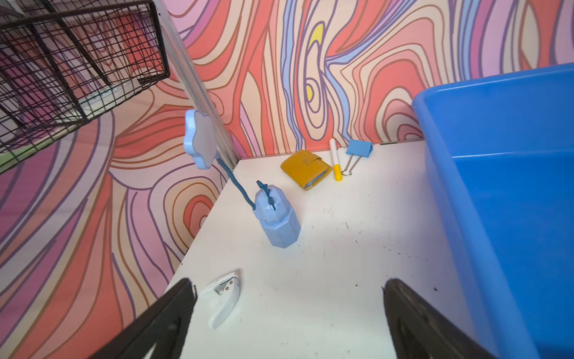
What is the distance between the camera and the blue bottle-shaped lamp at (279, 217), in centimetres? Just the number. 30.3
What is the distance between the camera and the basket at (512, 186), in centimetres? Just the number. 30.1
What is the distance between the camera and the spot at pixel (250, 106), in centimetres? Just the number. 51.6
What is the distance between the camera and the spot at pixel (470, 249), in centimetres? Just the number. 15.6
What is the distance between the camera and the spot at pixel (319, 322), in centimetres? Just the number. 25.5
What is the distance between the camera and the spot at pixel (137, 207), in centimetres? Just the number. 37.0
